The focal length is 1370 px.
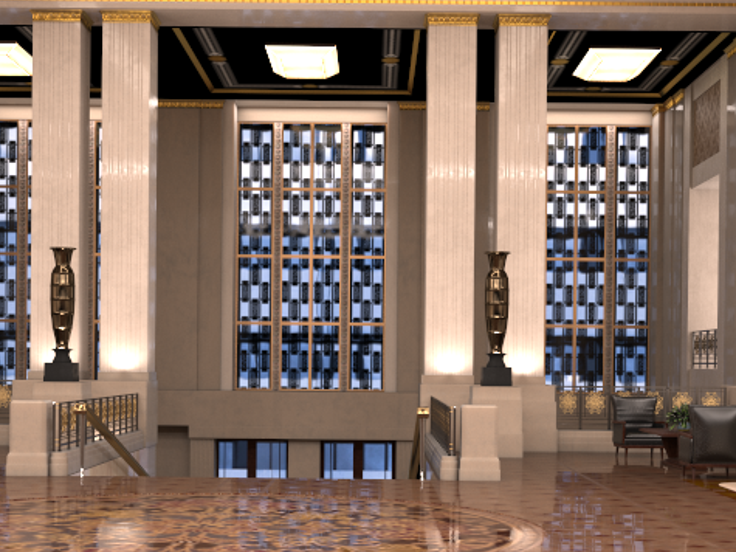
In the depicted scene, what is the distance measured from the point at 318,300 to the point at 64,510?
639 inches

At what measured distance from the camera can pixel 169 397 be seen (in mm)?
26259

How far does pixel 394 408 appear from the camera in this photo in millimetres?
26214

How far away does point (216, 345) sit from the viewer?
26.7 meters

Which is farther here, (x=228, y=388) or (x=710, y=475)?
(x=228, y=388)

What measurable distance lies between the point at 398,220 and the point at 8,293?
26.1 feet

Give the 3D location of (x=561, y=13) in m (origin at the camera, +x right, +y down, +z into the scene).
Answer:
(2.80, -3.78, 20.11)

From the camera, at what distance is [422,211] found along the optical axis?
26.8 m

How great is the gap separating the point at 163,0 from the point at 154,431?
20.7 feet

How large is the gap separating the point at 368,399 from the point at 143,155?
8.07 metres

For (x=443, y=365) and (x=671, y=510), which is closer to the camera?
(x=671, y=510)

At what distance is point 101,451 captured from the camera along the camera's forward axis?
54.2ft

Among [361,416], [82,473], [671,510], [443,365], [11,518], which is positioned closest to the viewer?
[11,518]

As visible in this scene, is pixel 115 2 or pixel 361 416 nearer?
pixel 115 2

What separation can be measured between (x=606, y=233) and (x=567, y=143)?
1954 millimetres

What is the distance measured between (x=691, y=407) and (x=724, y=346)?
288 inches

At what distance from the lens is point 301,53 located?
22.9 m

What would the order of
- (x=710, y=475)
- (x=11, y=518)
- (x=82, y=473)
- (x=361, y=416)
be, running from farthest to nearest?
1. (x=361, y=416)
2. (x=710, y=475)
3. (x=82, y=473)
4. (x=11, y=518)

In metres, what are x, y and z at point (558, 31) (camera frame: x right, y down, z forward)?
(3.00, -3.83, 21.87)

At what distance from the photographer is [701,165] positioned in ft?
79.4

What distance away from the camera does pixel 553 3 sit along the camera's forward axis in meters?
20.1

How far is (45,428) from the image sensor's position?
48.0ft

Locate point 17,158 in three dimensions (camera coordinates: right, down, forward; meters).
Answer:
(-7.00, -2.32, 27.55)
